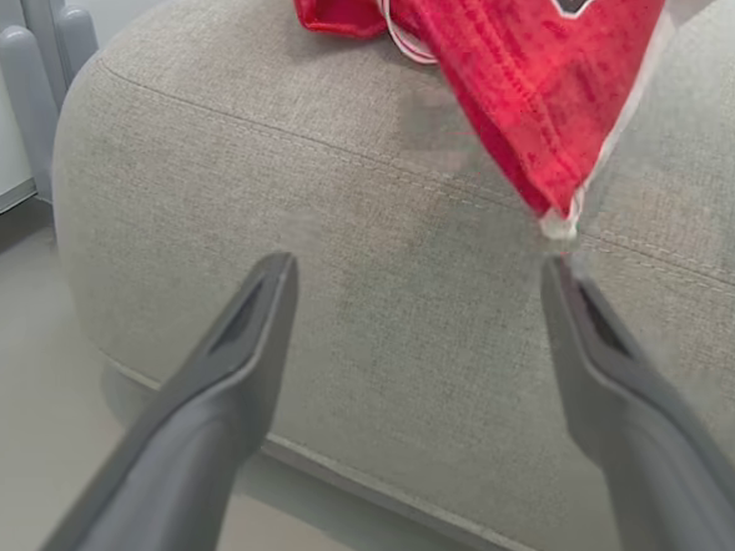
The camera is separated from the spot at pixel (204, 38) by 348 millimetres.
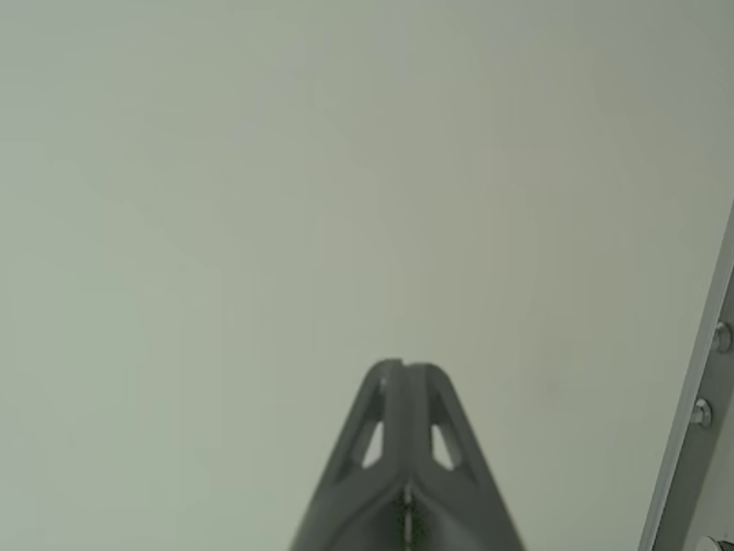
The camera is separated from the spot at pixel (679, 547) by 901 millimetres.
